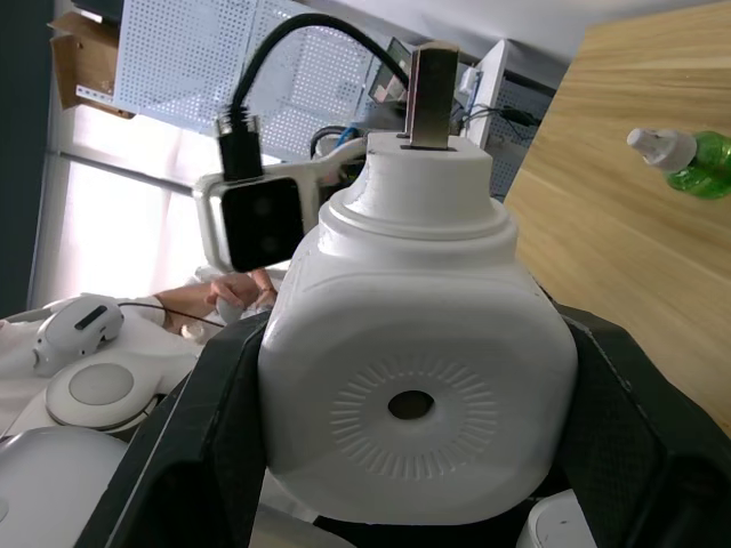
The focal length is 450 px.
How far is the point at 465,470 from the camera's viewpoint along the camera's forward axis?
82mm

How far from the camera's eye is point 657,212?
40.7 centimetres

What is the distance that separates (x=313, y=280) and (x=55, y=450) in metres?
0.222

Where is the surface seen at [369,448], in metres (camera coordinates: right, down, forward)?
(0.001, 0.032, 0.081)

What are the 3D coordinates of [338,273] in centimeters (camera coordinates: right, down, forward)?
(-0.4, 0.0, 7.4)

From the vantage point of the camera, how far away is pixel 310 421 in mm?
77

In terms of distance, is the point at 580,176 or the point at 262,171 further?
the point at 580,176

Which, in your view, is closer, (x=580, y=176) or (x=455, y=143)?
(x=455, y=143)

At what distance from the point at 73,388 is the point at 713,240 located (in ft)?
1.535

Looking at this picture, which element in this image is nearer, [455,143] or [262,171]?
[455,143]

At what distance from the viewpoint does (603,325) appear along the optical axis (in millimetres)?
81

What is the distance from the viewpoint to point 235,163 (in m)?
0.203

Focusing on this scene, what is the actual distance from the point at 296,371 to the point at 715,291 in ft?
1.243

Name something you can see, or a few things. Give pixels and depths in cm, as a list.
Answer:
- white cap (685, 161): 32.2 cm

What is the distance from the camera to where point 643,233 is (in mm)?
415

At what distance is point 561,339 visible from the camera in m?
0.073

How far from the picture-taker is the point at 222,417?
62mm

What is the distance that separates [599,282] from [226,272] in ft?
1.283
